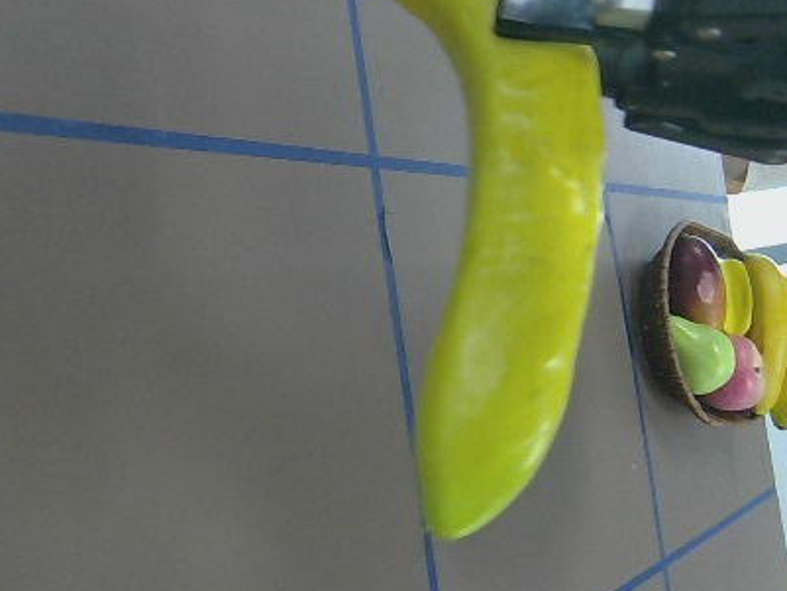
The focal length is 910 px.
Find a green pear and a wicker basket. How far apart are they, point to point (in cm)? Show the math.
Green pear: pixel (705, 348), depth ≈ 94.6 cm
Wicker basket: pixel (652, 303), depth ≈ 97.1 cm
Difference in the image plane ≈ 6.5 cm
Depth difference = 97.1 - 94.6 = 2.5 cm
Total distance = √(difference in the image plane² + depth difference²) = √(6.5² + 2.5²) = 7.0 cm
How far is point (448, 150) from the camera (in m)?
0.752
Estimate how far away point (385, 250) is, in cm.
67.1
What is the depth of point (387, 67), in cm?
70.5
